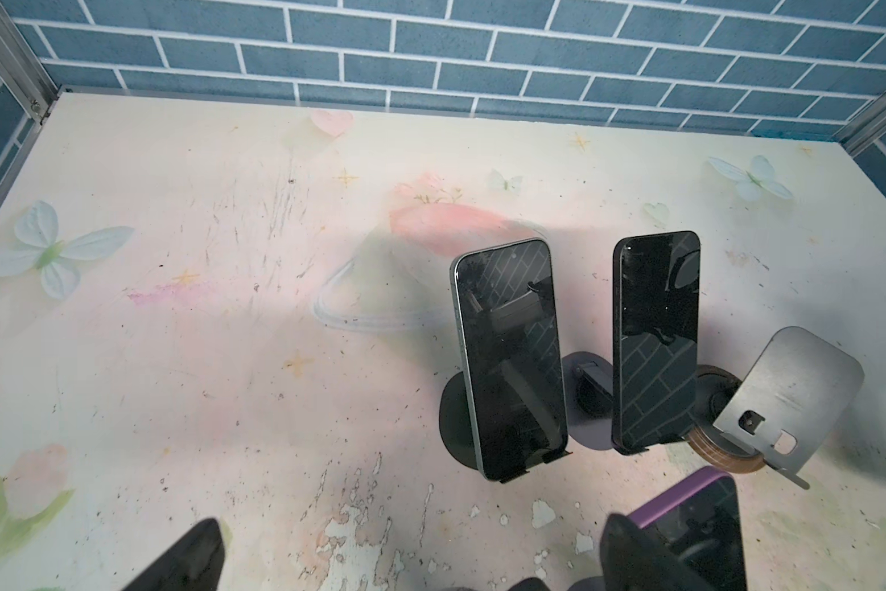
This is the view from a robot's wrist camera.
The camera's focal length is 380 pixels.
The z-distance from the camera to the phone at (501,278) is 24.4 centimeters.
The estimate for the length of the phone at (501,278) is 14.6 centimeters.
